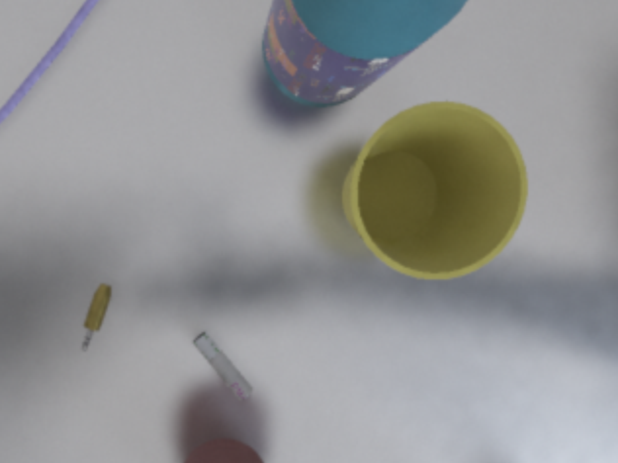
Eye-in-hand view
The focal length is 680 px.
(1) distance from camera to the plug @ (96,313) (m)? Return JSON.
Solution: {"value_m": 0.372}
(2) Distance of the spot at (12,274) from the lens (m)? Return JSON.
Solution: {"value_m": 0.374}
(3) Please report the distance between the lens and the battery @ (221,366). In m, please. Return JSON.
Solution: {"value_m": 0.382}
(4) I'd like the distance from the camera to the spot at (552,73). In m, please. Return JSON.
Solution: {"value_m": 0.415}
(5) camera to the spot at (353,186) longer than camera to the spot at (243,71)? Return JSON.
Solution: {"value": false}
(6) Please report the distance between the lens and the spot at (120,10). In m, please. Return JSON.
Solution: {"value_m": 0.379}
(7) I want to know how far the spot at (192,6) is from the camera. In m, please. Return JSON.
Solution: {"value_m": 0.385}
